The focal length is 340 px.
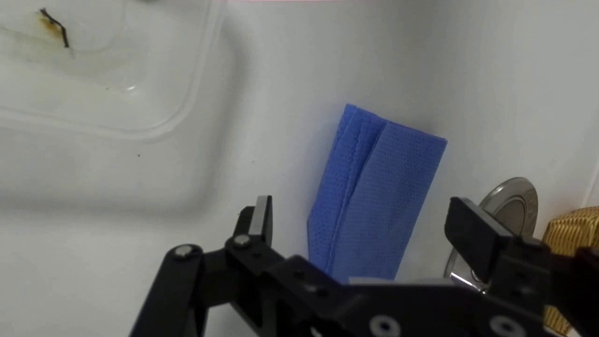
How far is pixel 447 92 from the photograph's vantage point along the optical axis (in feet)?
1.011

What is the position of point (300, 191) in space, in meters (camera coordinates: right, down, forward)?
(0.000, 0.017, 0.252)

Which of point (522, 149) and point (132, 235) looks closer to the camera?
point (132, 235)

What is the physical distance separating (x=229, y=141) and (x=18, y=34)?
0.108 meters

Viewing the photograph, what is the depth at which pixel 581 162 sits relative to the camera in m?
0.520

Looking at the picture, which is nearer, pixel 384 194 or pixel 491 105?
pixel 384 194

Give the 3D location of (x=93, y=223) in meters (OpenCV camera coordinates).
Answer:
(-0.112, 0.029, 0.185)

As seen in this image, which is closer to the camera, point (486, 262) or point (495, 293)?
point (495, 293)

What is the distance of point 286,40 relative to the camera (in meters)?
0.213

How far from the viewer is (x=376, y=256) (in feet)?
0.976

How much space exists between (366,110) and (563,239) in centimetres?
40.3

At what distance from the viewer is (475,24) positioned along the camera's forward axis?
0.997 ft

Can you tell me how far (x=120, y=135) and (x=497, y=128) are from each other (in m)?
0.360

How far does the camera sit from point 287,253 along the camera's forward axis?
262 mm

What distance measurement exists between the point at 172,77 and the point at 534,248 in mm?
179

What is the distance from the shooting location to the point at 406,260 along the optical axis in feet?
1.143

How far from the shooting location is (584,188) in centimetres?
55.2

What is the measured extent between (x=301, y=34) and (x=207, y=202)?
12.2 cm

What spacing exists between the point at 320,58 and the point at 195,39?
0.083 m

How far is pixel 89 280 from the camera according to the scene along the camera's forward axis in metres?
0.192

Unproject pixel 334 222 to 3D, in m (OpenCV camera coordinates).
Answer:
(0.025, 0.040, 0.260)

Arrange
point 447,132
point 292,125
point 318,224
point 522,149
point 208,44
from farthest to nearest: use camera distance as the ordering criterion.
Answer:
point 522,149 → point 447,132 → point 318,224 → point 292,125 → point 208,44

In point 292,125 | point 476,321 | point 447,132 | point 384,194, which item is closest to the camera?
point 476,321
